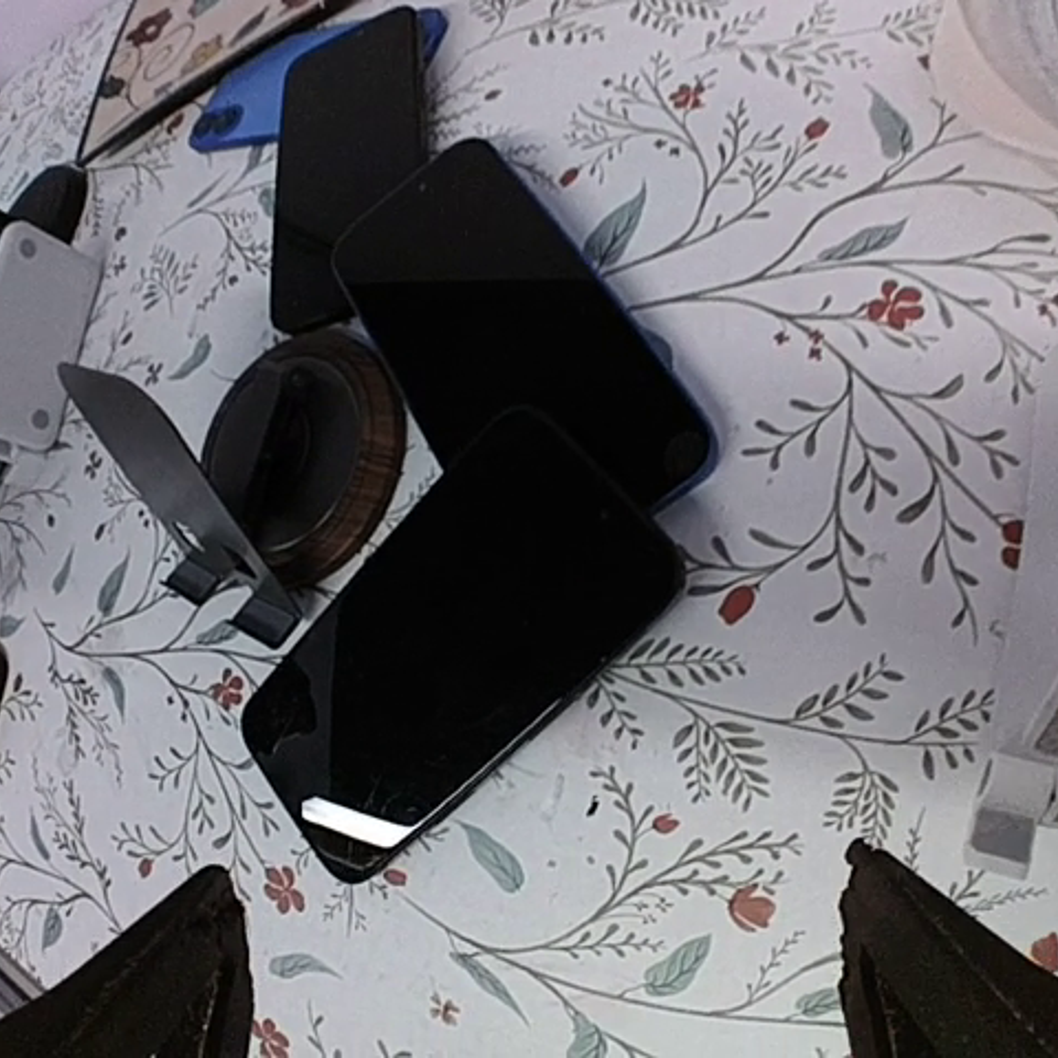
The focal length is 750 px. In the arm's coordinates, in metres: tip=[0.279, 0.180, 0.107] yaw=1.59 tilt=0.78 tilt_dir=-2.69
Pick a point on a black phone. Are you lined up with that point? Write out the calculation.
Black phone: pixel (523, 571)
Where the gripper would land if lowered vertically: (691, 812)
Gap right in the image ≈ -0.039 m
Gap up in the image ≈ 0.065 m
Image right, in the arm's axes = (cos(yaw), sin(yaw)) = (cos(1.59), sin(1.59)) = (-0.019, 1.000)
Image up, in the arm's axes = (-sin(yaw), cos(yaw)) = (-1.000, -0.019)
Move = gap right × image right + gap up × image up = -0.039 × (-0.019, 1.000) + 0.065 × (-1.000, -0.019) = (-0.064, -0.040) m
New position = tip + move = (0.279, 0.180) + (-0.064, -0.040) = (0.215, 0.140) m
Length of the move = √((-0.064)² + (-0.040)²) = 0.075 m
Lined up (within 0.02 m)? 0.075 ≥ 0.02, so no
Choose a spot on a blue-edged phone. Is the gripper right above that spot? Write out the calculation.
Blue-edged phone: pixel (245, 109)
Where the gripper would land if lowered vertically: (691, 812)
Gap right in the image ≈ -0.187 m
Gap up in the image ≈ 0.312 m
Image right, in the arm's axes = (cos(yaw), sin(yaw)) = (cos(1.59), sin(1.59)) = (-0.019, 1.000)
Image up, in the arm's axes = (-sin(yaw), cos(yaw)) = (-1.000, -0.019)
Move = gap right × image right + gap up × image up = -0.187 × (-0.019, 1.000) + 0.312 × (-1.000, -0.019) = (-0.308, -0.193) m
New position = tip + move = (0.279, 0.180) + (-0.308, -0.193) = (-0.029, -0.013) m
Length of the move = √((-0.308)² + (-0.193)²) = 0.363 m
Lined up (within 0.02 m)? 0.363 ≥ 0.02, so no
